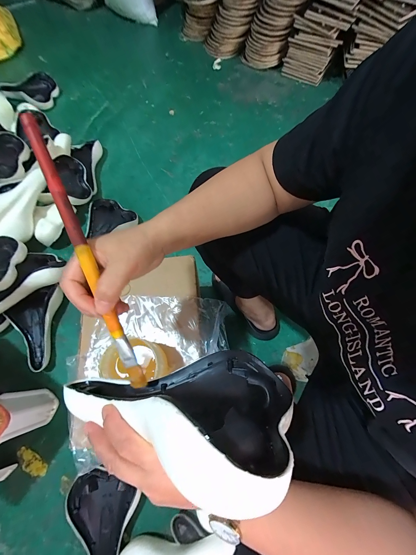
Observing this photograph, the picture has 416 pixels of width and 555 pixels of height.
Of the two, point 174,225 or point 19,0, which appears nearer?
point 174,225

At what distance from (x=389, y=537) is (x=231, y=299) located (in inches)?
21.03

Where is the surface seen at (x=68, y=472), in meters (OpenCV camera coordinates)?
(-0.360, 0.502, 0.610)

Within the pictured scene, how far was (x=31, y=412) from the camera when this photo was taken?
57.6cm

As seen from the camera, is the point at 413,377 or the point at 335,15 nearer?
the point at 413,377

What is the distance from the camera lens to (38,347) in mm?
678

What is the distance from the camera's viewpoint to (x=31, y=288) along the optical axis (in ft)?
2.229

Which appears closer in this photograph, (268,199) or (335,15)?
(268,199)

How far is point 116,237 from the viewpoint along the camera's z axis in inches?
9.82

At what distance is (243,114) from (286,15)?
424 millimetres

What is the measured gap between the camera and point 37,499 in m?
0.583

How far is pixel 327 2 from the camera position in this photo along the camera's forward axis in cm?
90.8

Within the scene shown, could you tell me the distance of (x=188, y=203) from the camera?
0.299 m

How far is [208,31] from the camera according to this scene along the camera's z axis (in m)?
1.237

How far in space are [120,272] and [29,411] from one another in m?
0.583

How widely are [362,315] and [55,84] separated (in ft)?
4.495

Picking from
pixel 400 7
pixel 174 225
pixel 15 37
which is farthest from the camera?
pixel 15 37

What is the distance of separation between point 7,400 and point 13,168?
69.5cm

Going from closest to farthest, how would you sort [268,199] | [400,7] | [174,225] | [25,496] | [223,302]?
[174,225], [268,199], [223,302], [25,496], [400,7]

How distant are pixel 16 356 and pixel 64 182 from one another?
0.572m

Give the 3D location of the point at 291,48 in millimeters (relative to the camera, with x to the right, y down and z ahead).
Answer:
(365, -999, 1033)

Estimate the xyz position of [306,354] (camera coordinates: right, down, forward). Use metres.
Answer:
(0.234, 0.183, 0.561)

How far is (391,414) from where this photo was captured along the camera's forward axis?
0.200 m
